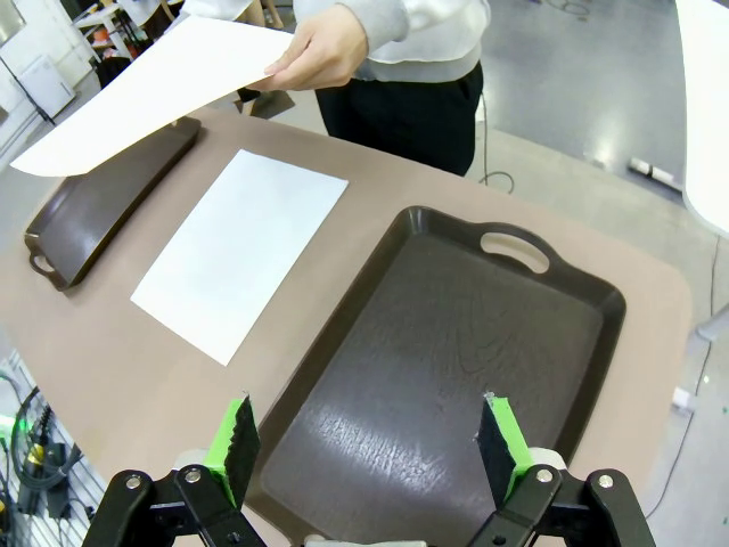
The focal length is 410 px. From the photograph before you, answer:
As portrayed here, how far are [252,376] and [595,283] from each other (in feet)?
1.316

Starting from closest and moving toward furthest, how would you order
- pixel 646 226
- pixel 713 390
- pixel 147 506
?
pixel 147 506, pixel 713 390, pixel 646 226

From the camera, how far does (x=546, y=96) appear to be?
6.105ft

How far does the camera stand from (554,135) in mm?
1734

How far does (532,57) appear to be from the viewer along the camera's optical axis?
79.82 inches

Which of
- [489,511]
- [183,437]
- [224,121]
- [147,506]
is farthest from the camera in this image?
[224,121]

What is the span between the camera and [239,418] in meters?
0.131

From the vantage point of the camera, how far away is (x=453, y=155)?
0.850m

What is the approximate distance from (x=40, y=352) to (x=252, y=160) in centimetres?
49.1

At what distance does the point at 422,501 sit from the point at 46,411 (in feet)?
2.469

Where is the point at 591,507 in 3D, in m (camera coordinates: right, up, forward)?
(0.059, -0.058, 0.084)

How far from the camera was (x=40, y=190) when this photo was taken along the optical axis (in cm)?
236.5

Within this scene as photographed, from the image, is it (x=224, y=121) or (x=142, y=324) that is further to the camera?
(x=224, y=121)

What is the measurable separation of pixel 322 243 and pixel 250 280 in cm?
10.5

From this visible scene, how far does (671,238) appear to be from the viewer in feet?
4.566

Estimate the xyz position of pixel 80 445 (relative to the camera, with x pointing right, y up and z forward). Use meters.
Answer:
(-0.400, -0.224, 0.445)

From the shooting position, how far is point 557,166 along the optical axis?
164.8cm

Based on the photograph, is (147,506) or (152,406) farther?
(152,406)

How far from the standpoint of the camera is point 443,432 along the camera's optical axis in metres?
0.386

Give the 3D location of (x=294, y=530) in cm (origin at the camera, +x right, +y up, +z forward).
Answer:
(-7.0, -24.0, 34.9)

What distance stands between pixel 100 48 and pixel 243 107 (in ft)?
5.528

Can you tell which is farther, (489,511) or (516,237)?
(516,237)

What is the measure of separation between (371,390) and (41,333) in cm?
58.2
